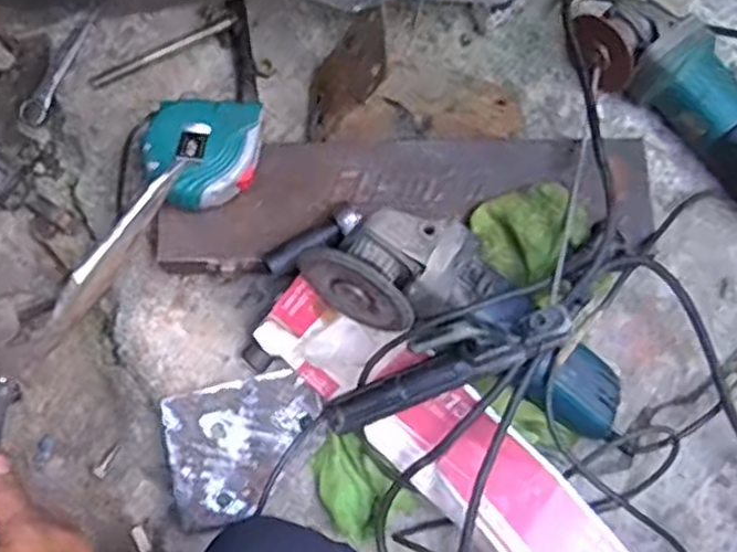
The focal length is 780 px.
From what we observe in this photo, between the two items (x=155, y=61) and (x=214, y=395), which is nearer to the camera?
(x=214, y=395)

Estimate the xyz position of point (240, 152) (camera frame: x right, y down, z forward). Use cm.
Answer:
(-10.5, -10.0, 63.6)

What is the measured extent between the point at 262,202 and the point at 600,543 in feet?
1.28

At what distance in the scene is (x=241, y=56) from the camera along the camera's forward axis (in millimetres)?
753

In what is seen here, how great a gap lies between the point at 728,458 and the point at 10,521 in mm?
616

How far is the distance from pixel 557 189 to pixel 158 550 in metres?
0.47

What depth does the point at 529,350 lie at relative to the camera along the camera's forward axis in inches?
22.85

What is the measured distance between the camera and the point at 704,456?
73.6 centimetres

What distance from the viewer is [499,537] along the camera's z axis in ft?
2.04

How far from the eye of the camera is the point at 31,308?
0.57 m

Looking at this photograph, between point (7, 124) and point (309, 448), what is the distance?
1.445ft

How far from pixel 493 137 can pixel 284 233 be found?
20.8cm

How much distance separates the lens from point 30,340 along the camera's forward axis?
54.8 centimetres

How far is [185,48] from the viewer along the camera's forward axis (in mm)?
749

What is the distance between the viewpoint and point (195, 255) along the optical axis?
25.84 inches

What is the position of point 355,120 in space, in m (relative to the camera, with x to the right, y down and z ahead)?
(-0.012, -0.133, 0.670)

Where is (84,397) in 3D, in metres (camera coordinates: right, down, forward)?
(-0.262, 0.112, 0.706)

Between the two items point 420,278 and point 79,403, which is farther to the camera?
point 79,403

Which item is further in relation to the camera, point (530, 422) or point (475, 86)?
point (475, 86)

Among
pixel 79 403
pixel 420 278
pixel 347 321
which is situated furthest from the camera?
pixel 79 403

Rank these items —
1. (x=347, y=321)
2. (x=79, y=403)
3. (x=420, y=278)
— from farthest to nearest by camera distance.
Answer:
(x=79, y=403)
(x=347, y=321)
(x=420, y=278)

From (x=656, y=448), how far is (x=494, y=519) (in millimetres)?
181

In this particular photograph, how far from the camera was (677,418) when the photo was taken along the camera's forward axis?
74.8cm
